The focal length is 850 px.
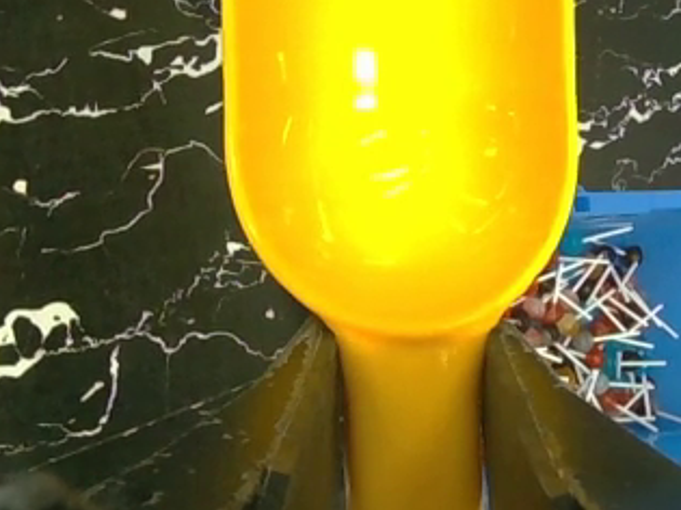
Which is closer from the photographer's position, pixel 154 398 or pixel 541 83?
pixel 541 83

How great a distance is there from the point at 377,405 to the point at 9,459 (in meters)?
0.268

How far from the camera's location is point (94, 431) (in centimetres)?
37.2

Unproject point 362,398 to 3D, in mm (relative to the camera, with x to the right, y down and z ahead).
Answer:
(4, 22, 133)

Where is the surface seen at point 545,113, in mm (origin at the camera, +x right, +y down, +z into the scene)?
(34, -23, 137)

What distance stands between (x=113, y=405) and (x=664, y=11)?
0.466 metres

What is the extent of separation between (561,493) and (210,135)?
352 millimetres

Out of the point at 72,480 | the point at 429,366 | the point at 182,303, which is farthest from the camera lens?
the point at 182,303

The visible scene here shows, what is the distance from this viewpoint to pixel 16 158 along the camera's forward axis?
364 mm

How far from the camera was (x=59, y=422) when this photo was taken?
36.6 centimetres

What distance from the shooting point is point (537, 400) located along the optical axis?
10.2 centimetres

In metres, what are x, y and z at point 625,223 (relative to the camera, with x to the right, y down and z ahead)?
(0.175, -0.019, 0.504)

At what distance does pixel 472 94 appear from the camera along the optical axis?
0.139m

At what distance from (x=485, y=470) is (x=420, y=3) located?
0.077 metres

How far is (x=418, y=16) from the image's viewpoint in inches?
5.55

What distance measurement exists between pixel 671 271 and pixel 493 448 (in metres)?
0.459

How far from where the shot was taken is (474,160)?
137 mm

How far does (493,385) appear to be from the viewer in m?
0.117

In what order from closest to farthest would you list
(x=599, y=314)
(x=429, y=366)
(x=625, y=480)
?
1. (x=625, y=480)
2. (x=429, y=366)
3. (x=599, y=314)

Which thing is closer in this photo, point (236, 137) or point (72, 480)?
point (236, 137)

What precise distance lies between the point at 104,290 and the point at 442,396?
27.4 cm

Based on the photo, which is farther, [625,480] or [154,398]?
[154,398]

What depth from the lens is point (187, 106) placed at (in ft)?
1.323
